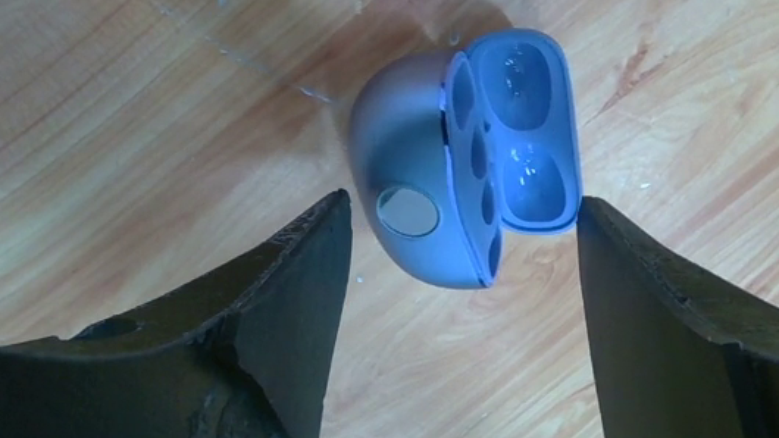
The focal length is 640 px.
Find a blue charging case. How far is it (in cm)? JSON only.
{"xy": [465, 147], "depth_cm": 13.9}
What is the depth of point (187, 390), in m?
0.060
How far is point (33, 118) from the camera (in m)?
0.133
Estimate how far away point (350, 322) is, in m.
0.193
